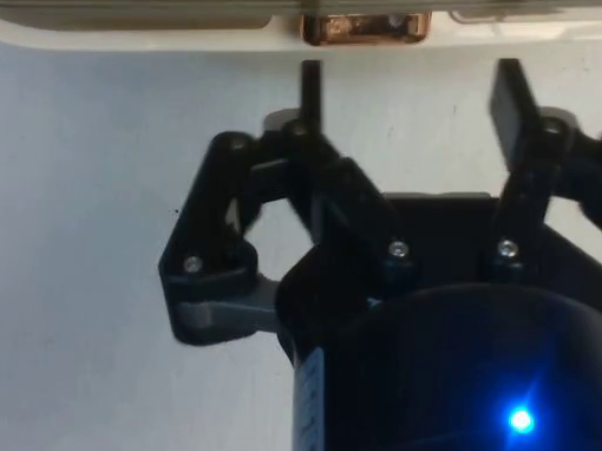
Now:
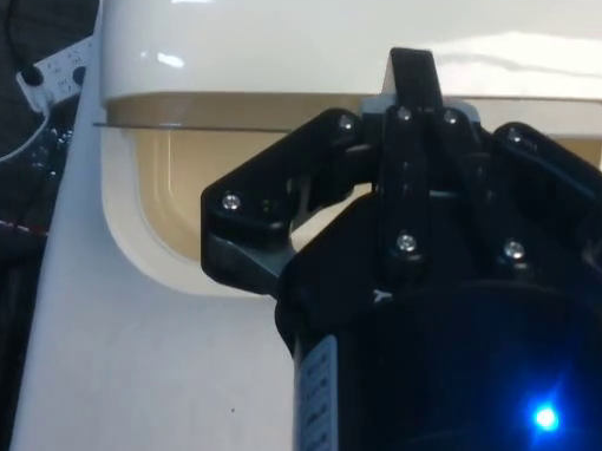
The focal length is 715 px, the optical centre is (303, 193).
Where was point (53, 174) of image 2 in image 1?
out of view
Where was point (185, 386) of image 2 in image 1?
[103, 180]
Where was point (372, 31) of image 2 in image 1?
out of view
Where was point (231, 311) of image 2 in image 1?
[157, 69]
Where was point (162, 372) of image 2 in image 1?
[66, 161]
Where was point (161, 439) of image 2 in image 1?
[80, 250]
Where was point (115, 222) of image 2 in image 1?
out of view
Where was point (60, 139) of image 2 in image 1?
out of view
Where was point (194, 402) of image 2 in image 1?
[119, 200]
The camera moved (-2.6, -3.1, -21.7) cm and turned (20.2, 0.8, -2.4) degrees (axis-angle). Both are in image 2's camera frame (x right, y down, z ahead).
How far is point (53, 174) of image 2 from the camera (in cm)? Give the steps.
Same point in image 1: out of view, so can't triangulate
Depth ≈ 142.0 cm
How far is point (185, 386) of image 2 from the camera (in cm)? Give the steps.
Same point in image 1: (103, 180)
Lens distortion: small
Without the rotation = (103, 180) rotated by (-20.2, -0.8, 2.4) degrees = (76, 432)
Parallax in x = 76 - 185 = -109 px
Pixels from centre = 76 - 303 = -227 px
Depth = (focal length * move right - pixels from centre * move ahead) / parallax = (715 * (-2.6) - (-227) * (-21.7)) / (-109) = (-1859 - 4925.9) / (-109) = -6784.9 / (-109) = 62.2 cm
